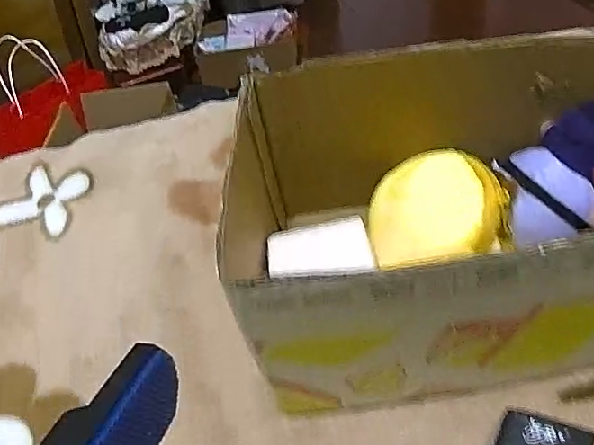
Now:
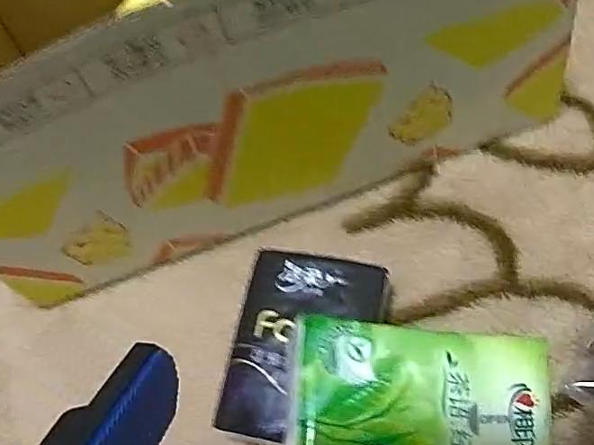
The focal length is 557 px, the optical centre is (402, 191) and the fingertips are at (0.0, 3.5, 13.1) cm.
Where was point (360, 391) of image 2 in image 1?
out of view
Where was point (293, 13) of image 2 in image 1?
out of view
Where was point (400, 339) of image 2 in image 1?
out of view
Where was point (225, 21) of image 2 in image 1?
[561, 262]
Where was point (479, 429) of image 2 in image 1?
out of view
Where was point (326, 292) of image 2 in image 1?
out of view
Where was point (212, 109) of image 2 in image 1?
[520, 310]
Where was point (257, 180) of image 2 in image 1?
[516, 357]
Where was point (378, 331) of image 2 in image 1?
out of view
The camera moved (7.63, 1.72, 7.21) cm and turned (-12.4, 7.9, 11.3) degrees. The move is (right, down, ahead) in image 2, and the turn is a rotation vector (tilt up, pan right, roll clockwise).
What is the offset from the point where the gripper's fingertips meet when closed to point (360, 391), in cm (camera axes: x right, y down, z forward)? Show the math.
Same point in image 1: out of view, so can't triangulate
Depth ≈ 12.9 cm
Right of the camera ≈ -1.0 cm
Down from the camera ≈ 4.9 cm
From the fingertips = (right, down, depth) - fingertips = (-1.0, 4.9, 12.9) - (0.0, 3.5, 13.1) = (-1.0, 1.4, -0.2) cm
Is that point where the fingertips would close? maybe
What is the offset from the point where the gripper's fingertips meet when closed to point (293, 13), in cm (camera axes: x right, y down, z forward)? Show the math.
Same point in image 1: out of view, so can't triangulate
Depth ≈ 13.9 cm
Right of the camera ≈ -2.9 cm
Down from the camera ≈ -4.7 cm
From the fingertips = (right, down, depth) - fingertips = (-2.9, -4.7, 13.9) - (0.0, 3.5, 13.1) = (-2.9, -8.2, 0.8) cm
Is that point where the fingertips would close? no
